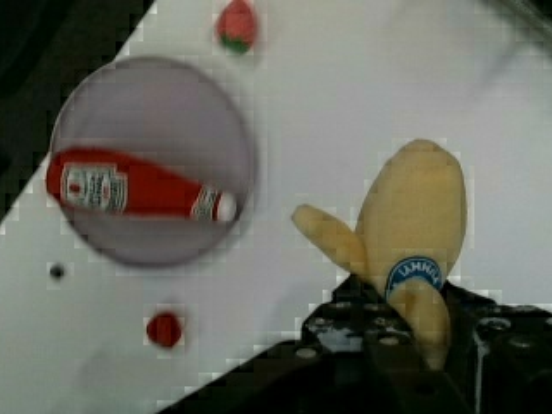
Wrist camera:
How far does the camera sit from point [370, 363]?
10.2 cm
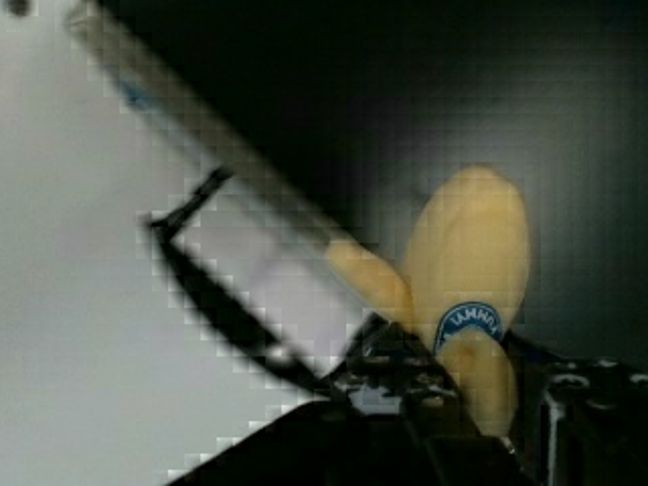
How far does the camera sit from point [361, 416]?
11.0 cm
